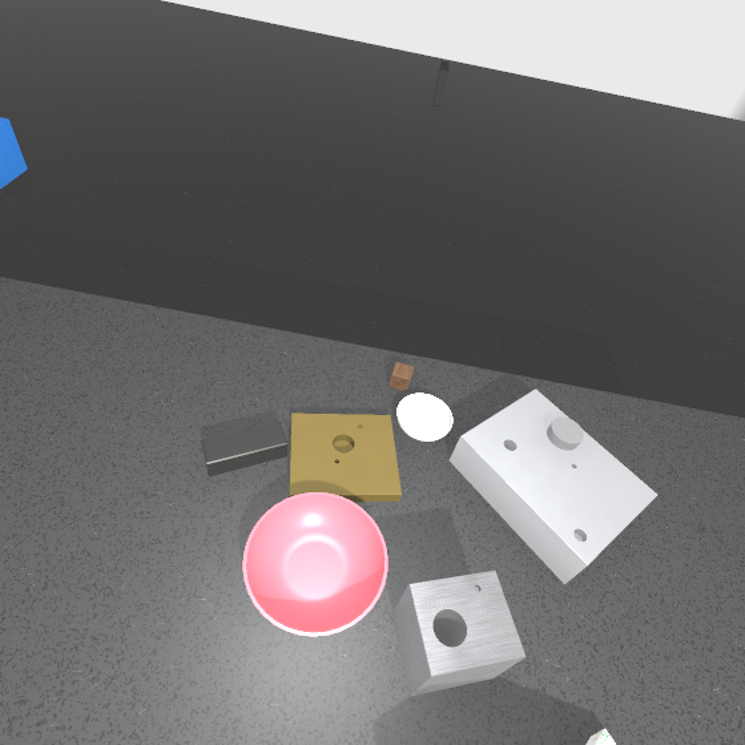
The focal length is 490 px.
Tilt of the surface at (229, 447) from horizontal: 0°
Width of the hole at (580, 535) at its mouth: 1.3 cm
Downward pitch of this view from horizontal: 47°
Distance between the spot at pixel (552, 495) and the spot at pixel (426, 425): 16.7 cm
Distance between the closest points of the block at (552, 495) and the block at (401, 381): 10.8 cm
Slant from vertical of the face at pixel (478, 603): 90°
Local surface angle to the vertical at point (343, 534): 56°
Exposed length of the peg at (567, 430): 1.3 cm
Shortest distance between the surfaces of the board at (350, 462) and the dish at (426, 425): 0.8 cm
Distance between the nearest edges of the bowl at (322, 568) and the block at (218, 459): 6.6 cm
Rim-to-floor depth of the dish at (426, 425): 1.2 cm
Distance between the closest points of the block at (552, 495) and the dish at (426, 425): 2.3 cm
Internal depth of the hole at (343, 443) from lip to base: 1.2 cm
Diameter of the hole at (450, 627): 2.7 cm
